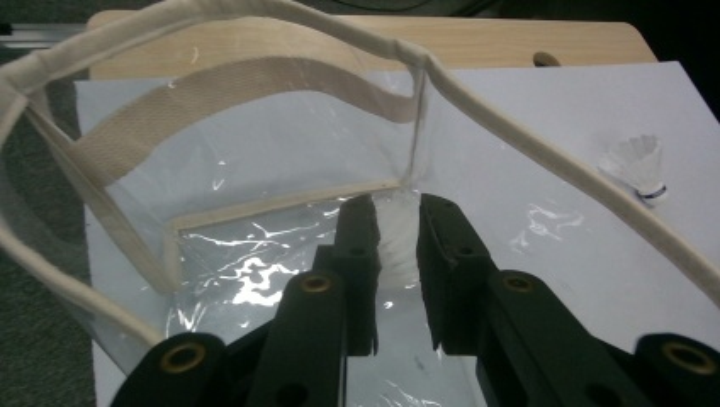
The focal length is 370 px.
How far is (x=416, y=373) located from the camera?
0.953ft

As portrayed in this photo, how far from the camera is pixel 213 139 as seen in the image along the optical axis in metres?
0.310

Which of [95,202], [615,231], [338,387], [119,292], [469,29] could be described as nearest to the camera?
[338,387]

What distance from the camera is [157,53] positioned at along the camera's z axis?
333 millimetres

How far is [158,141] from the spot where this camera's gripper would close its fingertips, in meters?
0.135

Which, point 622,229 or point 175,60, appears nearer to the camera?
point 175,60

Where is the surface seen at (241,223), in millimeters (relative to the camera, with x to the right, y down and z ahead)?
(-94, 16, 294)

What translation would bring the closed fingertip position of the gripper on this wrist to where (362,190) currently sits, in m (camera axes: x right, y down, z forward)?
(-0.008, -0.019, 0.218)

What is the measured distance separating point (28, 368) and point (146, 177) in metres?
0.782

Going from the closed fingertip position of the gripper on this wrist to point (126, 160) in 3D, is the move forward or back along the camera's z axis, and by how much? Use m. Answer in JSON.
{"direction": "forward", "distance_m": 0.058}

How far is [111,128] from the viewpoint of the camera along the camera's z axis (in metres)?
0.163

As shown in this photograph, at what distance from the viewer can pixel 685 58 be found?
69.6cm

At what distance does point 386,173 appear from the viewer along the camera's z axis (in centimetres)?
34.6

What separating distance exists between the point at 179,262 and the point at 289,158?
0.123 m

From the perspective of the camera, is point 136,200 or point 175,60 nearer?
point 136,200

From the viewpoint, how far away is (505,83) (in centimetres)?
44.4

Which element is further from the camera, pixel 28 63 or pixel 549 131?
pixel 549 131

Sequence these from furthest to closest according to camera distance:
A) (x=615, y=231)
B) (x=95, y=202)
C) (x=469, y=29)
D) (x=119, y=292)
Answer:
(x=469, y=29) → (x=615, y=231) → (x=119, y=292) → (x=95, y=202)

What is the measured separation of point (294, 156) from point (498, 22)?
15.23 inches

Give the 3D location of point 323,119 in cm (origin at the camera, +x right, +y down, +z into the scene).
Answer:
(-3.5, -8.0, 35.1)

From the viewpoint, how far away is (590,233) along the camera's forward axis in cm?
39.7

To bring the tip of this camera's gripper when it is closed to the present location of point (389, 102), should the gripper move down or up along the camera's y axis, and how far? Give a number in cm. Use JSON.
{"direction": "up", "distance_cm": 6.0}

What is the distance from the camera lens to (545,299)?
0.217 ft

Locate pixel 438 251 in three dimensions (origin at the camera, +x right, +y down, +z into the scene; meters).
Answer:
(0.018, 0.011, 0.083)

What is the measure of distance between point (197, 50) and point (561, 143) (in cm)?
40.8

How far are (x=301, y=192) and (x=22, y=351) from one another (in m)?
0.842
